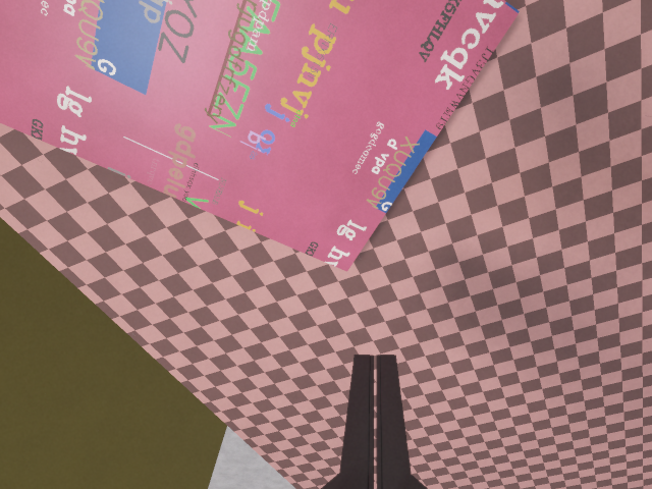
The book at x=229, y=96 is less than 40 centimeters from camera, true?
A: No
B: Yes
B
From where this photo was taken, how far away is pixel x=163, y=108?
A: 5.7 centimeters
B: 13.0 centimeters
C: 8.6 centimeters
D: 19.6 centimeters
D
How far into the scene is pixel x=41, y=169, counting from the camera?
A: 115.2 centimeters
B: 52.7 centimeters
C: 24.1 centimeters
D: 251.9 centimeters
C
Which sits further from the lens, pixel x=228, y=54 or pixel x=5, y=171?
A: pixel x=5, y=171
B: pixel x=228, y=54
A
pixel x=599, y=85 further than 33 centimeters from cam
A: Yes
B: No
B
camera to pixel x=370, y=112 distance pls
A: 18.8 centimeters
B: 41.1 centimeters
A
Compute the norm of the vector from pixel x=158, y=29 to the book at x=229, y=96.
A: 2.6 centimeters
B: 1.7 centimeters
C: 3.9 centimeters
C
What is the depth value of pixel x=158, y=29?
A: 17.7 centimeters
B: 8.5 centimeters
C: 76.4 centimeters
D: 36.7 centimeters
A
